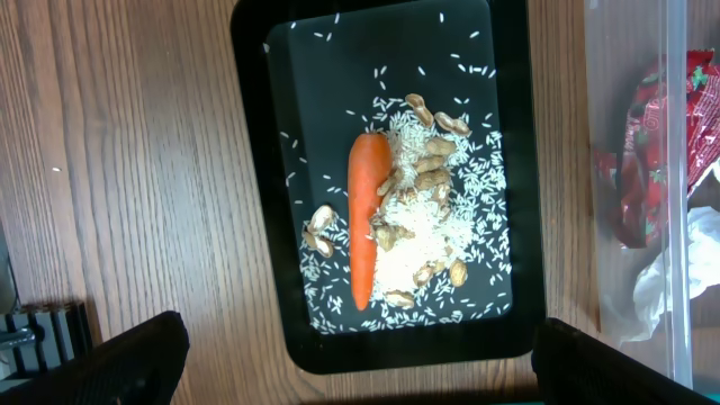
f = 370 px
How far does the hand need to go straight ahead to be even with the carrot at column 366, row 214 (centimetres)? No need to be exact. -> Roughly 16 cm ahead of the tips.
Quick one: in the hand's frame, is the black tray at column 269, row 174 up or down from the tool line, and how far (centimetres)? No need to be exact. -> It's 3 cm down in the gripper's frame.
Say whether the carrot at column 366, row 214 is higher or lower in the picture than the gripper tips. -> In the picture, the carrot at column 366, row 214 appears higher than the gripper tips.
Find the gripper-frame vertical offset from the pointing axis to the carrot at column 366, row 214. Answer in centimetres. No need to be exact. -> It's 5 cm down in the gripper's frame.
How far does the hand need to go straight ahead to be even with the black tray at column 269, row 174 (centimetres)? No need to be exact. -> Roughly 19 cm ahead of the tips.
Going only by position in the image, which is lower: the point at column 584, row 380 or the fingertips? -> In the image, the point at column 584, row 380 appears lower than the fingertips.
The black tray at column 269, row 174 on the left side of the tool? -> Yes.
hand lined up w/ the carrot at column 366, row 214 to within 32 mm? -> No.
